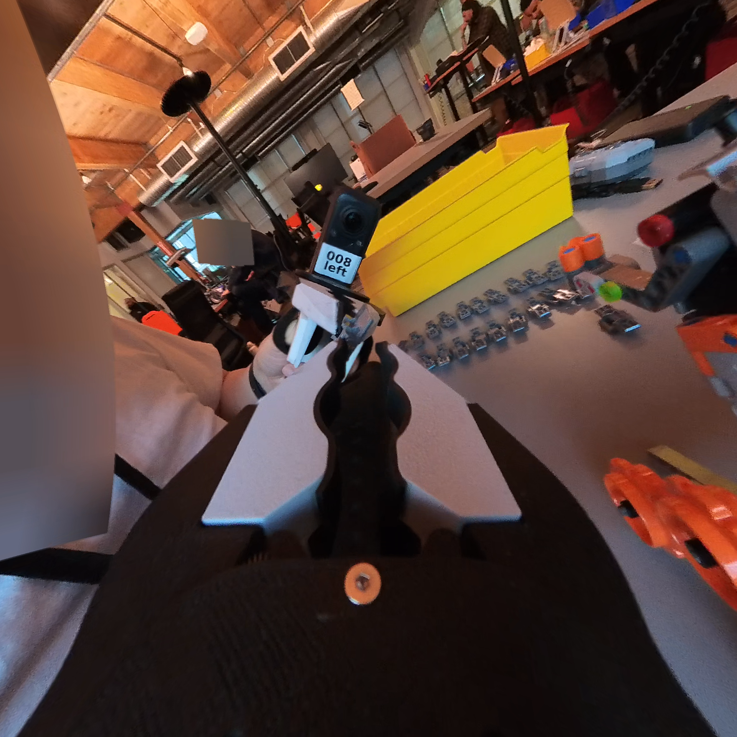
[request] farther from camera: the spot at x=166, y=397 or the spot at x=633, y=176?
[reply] In terms of distance to the camera, between the spot at x=166, y=397 and the spot at x=633, y=176 the larger belongs to the spot at x=633, y=176.
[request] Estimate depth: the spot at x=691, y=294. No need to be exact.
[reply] The depth of the spot at x=691, y=294 is 9 cm.
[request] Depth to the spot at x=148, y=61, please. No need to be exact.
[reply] The camera sees the spot at x=148, y=61 at a depth of 412 cm.
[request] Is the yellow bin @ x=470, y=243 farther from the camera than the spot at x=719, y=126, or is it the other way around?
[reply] Of the yellow bin @ x=470, y=243 and the spot at x=719, y=126, the one farther from the camera is the yellow bin @ x=470, y=243.
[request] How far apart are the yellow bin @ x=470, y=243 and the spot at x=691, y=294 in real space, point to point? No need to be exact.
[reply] The yellow bin @ x=470, y=243 and the spot at x=691, y=294 sit about 35 cm from each other.
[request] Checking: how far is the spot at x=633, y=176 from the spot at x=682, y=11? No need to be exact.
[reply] The vector from the spot at x=633, y=176 to the spot at x=682, y=11 has a length of 231 cm.
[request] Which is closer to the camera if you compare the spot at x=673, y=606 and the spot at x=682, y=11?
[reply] Of the spot at x=673, y=606 and the spot at x=682, y=11, the one in front from the camera's view is the spot at x=673, y=606.
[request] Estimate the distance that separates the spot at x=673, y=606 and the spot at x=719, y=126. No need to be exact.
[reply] The direct distance between the spot at x=673, y=606 and the spot at x=719, y=126 works out to 17 cm.
